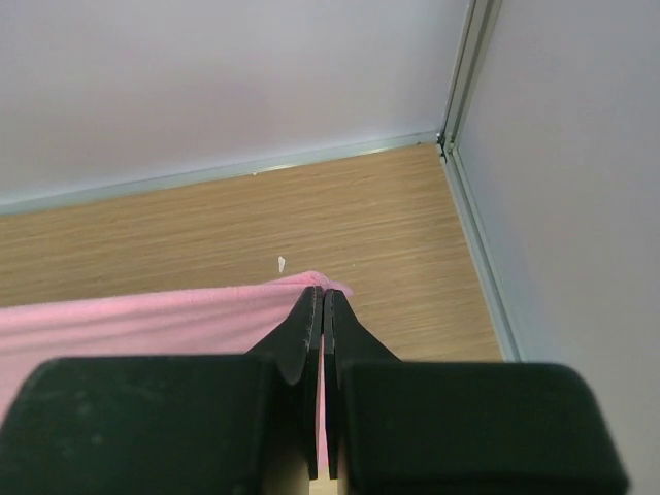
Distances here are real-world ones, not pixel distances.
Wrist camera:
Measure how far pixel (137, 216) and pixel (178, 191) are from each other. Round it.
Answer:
3 inches
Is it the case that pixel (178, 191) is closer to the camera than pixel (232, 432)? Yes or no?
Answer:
No
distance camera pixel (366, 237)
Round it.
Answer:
26 inches
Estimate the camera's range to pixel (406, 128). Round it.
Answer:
30 inches
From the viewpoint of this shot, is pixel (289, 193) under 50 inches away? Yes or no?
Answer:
Yes
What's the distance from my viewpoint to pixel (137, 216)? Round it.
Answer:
29 inches
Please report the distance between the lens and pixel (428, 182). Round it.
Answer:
28 inches
